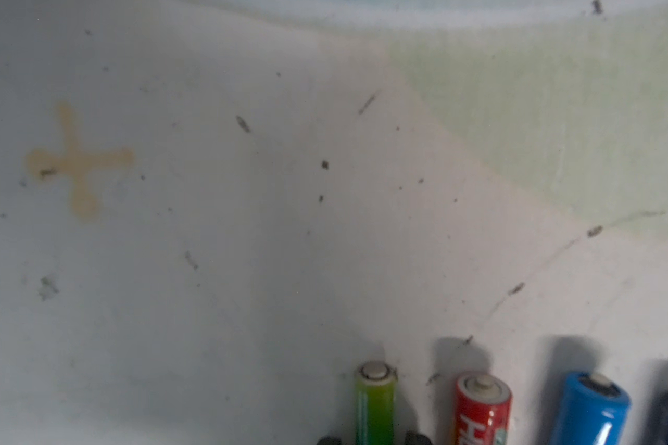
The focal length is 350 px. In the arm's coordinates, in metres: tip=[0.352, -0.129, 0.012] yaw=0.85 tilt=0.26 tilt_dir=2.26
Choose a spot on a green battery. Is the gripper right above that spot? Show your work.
Green battery: at (375, 418)
Spot straight below the gripper: (374, 437)
Error right in the image: about -0.001 m
Error up in the image: about 0.011 m
Image right, in the arm's axes = (cos(yaw), sin(yaw)) = (cos(0.85), sin(0.85)) = (0.660, 0.751)
Image up, in the arm's axes = (-sin(yaw), cos(yaw)) = (-0.751, 0.660)
Move = error right * image right + error up * image up = -0.001 * (0.660, 0.751) + 0.011 * (-0.751, 0.660) = (-0.009, 0.007) m
Target = tip + move = (0.352, -0.129) + (-0.009, 0.007) = (0.343, -0.122) m
Distance to move = sqrt((-0.009)^2 + 0.007^2) = 0.011 m
Lined up (within 0.02 m)? 0.011 < 0.02, so yes
